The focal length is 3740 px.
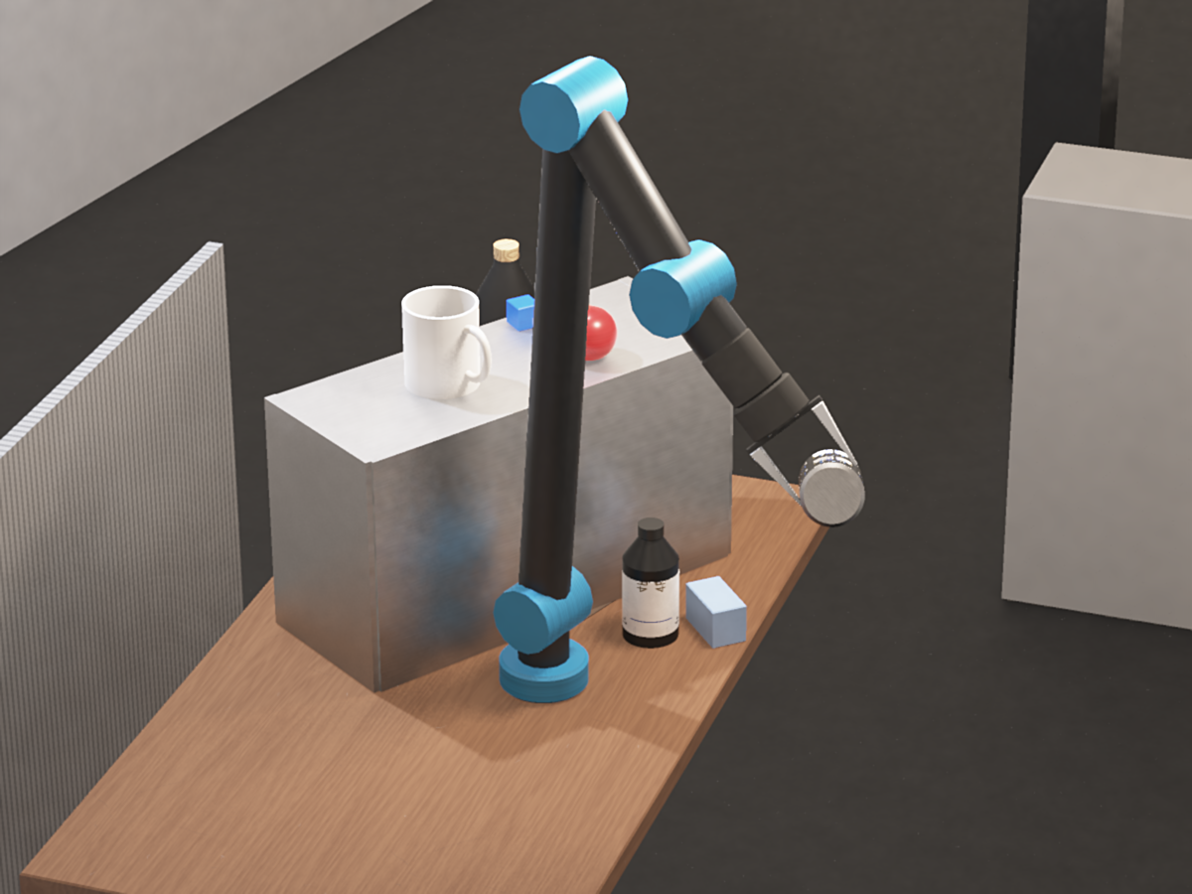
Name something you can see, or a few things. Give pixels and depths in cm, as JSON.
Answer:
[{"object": "mug", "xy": [443, 343], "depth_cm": 414.5}, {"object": "bottle", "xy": [650, 588], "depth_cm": 422.7}]

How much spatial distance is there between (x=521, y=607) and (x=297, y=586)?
0.955ft

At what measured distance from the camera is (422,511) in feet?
13.503

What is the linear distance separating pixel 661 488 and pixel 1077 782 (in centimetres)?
162.9

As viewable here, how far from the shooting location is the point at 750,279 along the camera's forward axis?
24.182ft

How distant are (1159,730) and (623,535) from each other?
5.925 ft

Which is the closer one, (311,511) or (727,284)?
(727,284)

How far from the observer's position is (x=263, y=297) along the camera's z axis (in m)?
7.308

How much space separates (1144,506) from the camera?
6.078 m

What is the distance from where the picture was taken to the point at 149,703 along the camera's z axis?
15.551 feet

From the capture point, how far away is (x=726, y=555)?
14.595ft

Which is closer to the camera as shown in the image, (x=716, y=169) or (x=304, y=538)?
(x=304, y=538)

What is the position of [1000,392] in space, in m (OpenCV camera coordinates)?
(0.750, -0.100, 6.927)

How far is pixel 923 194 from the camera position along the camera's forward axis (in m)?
7.737

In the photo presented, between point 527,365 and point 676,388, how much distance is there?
0.580ft

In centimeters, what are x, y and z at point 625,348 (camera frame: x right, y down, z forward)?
(3.4, -11.3, 429.0)

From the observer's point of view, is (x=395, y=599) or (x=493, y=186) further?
(x=493, y=186)

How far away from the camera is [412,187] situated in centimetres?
778.1
